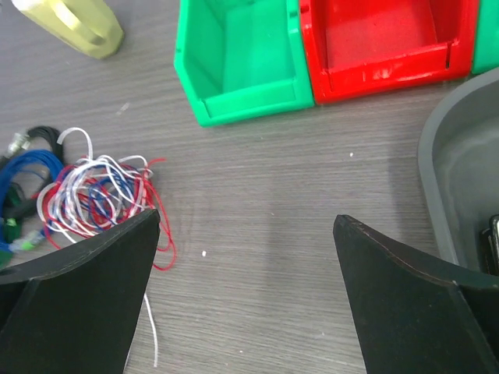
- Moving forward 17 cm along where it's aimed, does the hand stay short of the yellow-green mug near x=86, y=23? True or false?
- True.
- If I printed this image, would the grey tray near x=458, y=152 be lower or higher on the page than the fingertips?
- Higher.
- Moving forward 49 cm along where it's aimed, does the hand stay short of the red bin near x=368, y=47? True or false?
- False.
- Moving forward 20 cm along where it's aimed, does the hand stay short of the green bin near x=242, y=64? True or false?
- True.
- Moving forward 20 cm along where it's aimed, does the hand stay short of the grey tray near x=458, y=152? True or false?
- False.
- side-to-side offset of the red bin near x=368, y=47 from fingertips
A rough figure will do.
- 5 in right.
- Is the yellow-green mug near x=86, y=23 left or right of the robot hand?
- Left.
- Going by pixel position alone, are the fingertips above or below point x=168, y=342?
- Above.
